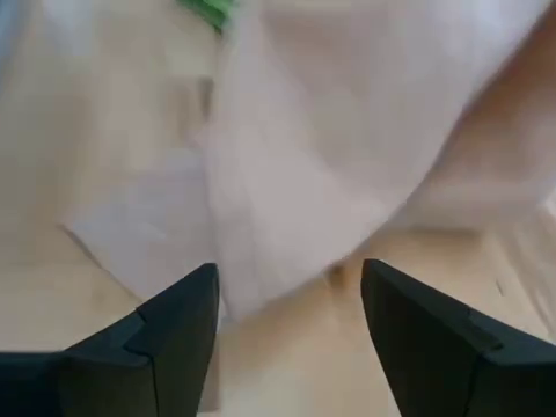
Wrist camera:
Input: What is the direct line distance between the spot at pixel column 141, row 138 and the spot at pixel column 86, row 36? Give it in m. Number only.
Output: 0.116
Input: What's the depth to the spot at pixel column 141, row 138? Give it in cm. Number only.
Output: 19.7
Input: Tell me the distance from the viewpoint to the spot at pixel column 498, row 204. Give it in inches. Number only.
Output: 6.7
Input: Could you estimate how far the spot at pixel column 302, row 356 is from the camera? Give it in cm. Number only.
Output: 13.6
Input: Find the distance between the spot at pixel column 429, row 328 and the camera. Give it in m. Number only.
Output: 0.074
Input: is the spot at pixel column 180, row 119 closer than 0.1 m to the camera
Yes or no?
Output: no
